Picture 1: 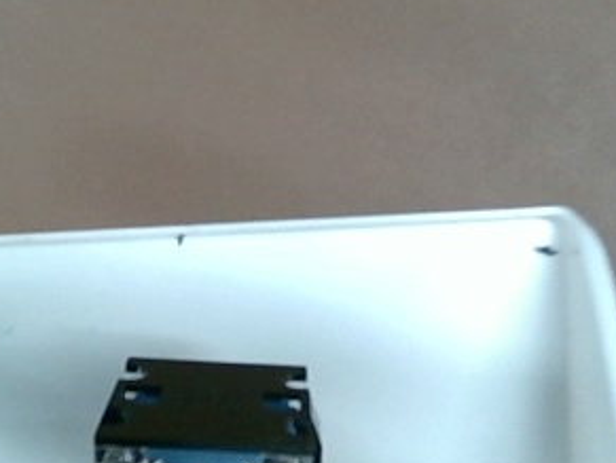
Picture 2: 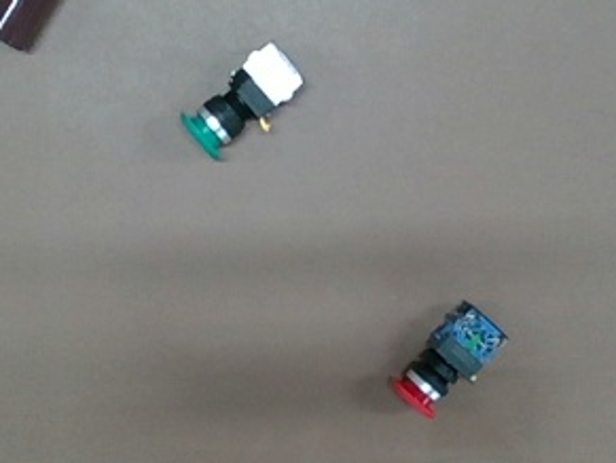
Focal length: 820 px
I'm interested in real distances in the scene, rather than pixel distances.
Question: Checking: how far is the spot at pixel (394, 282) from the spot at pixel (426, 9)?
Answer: 18.3 cm

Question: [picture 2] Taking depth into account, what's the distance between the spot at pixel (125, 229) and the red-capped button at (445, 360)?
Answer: 23.4 cm

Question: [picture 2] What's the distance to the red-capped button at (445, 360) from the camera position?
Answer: 55.7 cm

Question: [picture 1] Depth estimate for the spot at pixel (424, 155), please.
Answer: 41.4 cm

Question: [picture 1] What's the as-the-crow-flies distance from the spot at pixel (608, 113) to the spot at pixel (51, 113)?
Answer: 28.4 cm

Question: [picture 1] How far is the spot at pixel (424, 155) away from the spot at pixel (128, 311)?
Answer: 23.4 cm

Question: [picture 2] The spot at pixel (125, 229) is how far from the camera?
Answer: 55.3 cm

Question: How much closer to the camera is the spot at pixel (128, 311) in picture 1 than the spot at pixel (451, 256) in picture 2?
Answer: 35.4 cm

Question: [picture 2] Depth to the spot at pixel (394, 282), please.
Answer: 56.8 cm

